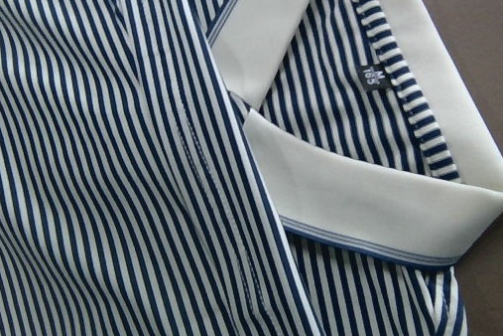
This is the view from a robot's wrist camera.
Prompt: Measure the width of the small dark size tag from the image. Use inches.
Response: Approx. 0.5 inches.

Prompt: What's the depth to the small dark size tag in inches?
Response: Approx. 8.6 inches.

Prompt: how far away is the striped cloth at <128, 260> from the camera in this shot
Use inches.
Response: Approx. 9.3 inches.

